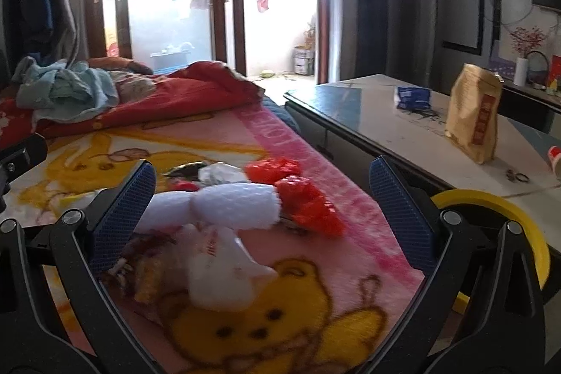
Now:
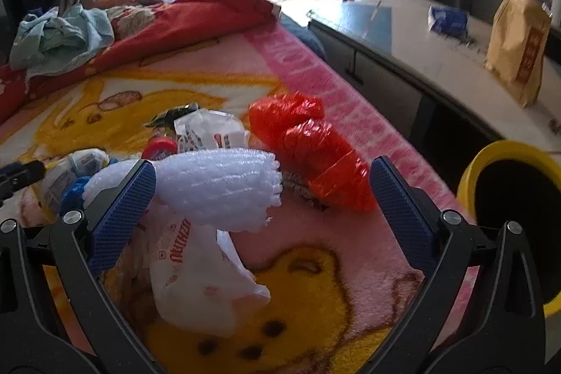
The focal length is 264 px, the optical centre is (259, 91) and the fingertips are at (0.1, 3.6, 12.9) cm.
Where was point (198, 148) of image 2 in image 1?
[221, 184]
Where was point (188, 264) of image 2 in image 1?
[218, 257]
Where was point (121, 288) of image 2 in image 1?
[149, 292]
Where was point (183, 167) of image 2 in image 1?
[217, 193]
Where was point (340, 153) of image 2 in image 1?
[314, 196]
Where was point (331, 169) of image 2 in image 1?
[309, 206]
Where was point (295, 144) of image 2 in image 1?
[282, 190]
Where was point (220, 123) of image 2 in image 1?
[230, 173]
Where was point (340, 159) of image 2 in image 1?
[315, 200]
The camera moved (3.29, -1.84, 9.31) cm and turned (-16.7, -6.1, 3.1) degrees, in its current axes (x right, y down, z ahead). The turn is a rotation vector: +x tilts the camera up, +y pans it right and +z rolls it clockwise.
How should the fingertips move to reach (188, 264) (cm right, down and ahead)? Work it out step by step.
Same point in image 1: (218, 257)
Lens distortion: large, but it has little effect on this depth
Corrected for the turn = (218, 257) rotated by (16.7, 6.1, -3.1) degrees = (256, 164)
Parallax in y = 164 - 264 = -100 px
Pixels from centre = 164 - 91 = 73 px
Depth = (focal length * move down - pixels from centre * move ahead) / parallax = (264 * (-1.84) - 73 * 9.31) / (-100) = (-485.76 - 679.63) / (-100) = -1165.39 / (-100) = 11.7 cm
Right of the camera ≈ -3.8 cm
Down from the camera ≈ 9.4 cm
Offset = (right, down, depth) - fingertips = (-3.8, 9.4, 11.7) - (0.1, 3.6, 12.9) = (-3.9, 5.8, -1.2) cm
If I closed now, would that point be between the fingertips? no
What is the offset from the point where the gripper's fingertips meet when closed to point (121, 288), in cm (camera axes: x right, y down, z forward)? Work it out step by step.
Same point in image 1: (149, 292)
Lens distortion: too large to triangulate
Depth ≈ 11.9 cm
Right of the camera ≈ -9.1 cm
Down from the camera ≈ 13.0 cm
Offset = (right, down, depth) - fingertips = (-9.1, 13.0, 11.9) - (0.1, 3.6, 12.9) = (-9.2, 9.4, -1.0) cm
If I closed now, would that point be between the fingertips? no
